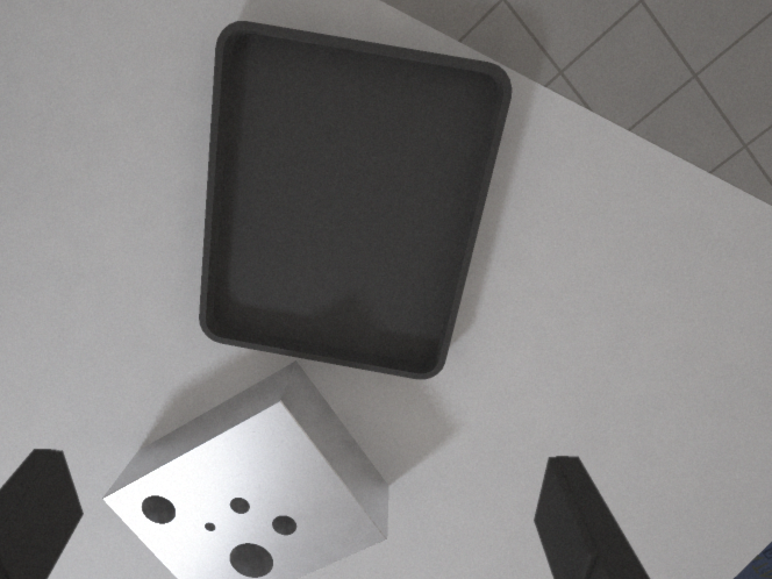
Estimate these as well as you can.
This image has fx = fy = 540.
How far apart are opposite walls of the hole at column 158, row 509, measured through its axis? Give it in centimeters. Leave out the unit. 1.8
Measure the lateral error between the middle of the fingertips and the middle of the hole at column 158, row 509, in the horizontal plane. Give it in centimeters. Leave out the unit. 15.3
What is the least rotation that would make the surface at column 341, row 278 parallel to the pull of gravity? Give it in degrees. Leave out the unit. 90
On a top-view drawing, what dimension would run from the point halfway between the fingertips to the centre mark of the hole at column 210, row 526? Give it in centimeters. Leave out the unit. 14.6
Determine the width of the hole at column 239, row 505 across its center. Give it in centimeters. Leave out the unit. 1.0
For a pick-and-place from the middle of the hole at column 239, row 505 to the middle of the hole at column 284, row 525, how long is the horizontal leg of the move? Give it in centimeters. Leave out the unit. 2.4
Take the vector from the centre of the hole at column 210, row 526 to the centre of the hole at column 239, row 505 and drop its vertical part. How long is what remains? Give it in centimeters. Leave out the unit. 2.2
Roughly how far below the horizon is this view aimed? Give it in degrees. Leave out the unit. 71
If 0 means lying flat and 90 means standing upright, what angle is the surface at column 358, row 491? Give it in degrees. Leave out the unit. 89
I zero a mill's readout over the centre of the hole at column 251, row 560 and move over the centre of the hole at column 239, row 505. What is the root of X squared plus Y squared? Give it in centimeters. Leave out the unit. 3.5
